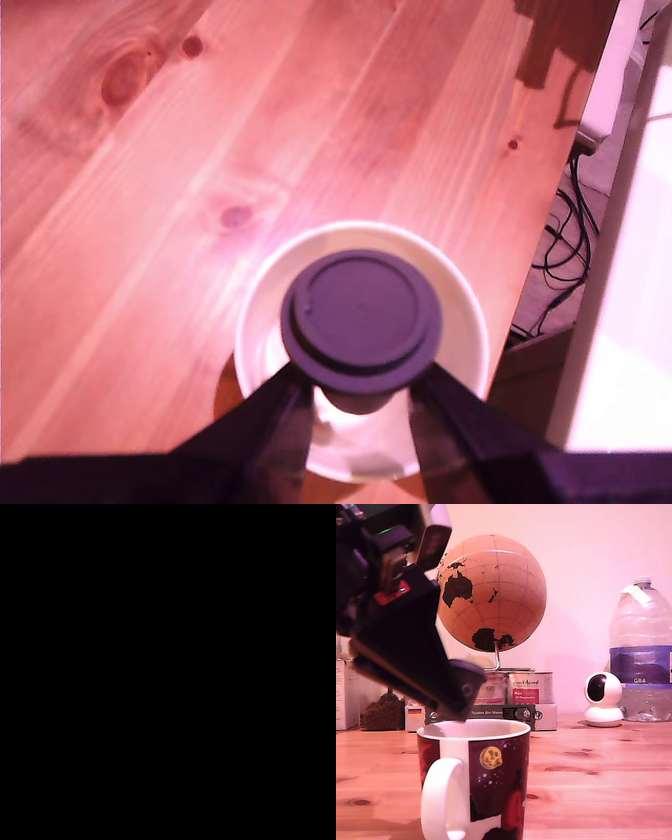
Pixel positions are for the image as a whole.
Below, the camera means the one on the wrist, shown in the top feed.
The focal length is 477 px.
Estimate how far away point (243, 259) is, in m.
0.232
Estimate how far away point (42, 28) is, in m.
0.247
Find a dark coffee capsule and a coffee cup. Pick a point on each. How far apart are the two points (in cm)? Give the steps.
Dark coffee capsule: at (360, 321), depth ≈ 10.2 cm
Coffee cup: at (362, 348), depth ≈ 9.9 cm
Gap in the image plane ≈ 0.5 cm
Depth gap = 10.2 − 9.9 = 0.3 cm
Straight-line distance = √(gap in the image plane² + depth gap²) = √(0.5² + 0.3²) = 0.6 cm
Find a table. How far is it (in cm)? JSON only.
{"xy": [158, 210], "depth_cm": 23.1}
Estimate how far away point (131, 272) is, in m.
0.221
